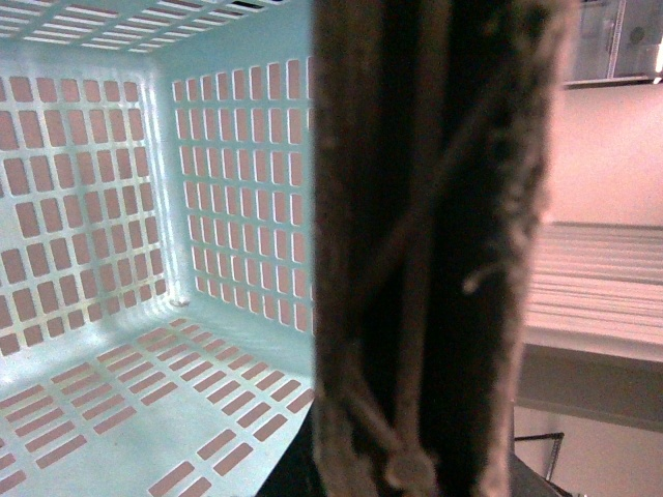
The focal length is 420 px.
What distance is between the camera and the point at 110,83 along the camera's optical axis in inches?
11.22

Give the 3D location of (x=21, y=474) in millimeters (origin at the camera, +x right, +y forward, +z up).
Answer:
(-169, 224, -120)

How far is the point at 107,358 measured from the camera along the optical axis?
0.305m

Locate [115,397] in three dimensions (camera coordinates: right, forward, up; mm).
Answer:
(-144, 273, -95)

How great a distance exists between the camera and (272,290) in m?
0.315

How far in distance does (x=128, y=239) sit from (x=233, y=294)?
0.091 meters

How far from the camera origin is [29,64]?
0.246 metres

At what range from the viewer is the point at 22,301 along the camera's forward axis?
0.891 ft

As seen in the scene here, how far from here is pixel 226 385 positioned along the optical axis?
28.6 centimetres

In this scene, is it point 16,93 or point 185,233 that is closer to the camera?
point 16,93

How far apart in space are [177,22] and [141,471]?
25.5cm

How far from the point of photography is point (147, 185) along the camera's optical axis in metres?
0.324

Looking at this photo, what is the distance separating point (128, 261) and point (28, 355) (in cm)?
9.1

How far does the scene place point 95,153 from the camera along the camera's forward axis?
0.945ft

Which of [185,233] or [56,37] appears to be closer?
[56,37]

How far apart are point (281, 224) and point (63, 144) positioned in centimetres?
15.2

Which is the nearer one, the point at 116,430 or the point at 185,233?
the point at 116,430

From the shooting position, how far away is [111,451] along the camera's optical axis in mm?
237

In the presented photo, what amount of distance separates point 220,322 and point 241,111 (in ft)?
0.559

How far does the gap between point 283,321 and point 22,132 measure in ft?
0.687

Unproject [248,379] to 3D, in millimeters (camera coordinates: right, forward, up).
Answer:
(-59, 292, -89)
